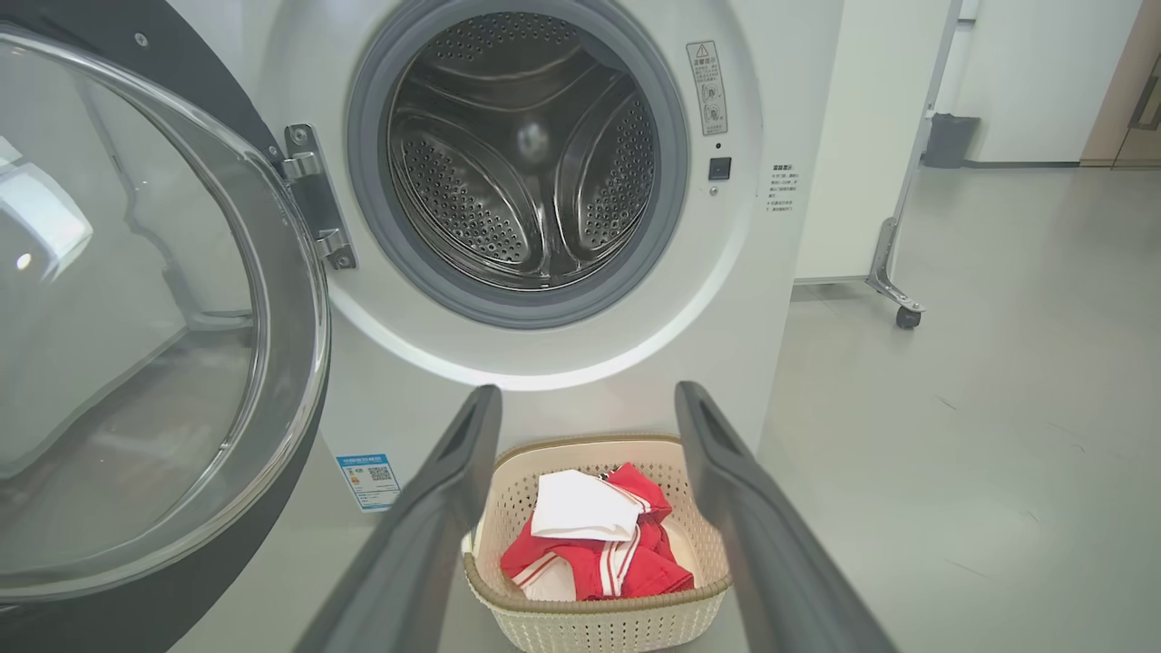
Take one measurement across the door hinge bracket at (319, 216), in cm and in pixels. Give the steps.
Actual size ≈ 14.1 cm
Edge pixels: (290, 125), (336, 268)
Size in the image = √((336 − 290)² + (268 − 125)²) = 150 px
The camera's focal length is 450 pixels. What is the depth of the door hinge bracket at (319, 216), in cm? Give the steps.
Distance = focal length × actual size / size in the image = 450 × 14.1 / 150 = 42.3 cm
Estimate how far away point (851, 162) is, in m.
1.05
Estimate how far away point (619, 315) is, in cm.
53.4
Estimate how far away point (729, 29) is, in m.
0.39
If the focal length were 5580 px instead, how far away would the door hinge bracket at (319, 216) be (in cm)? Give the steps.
Distance = focal length × actual size / size in the image = 5580 × 14.1 / 150 = 524.5 cm
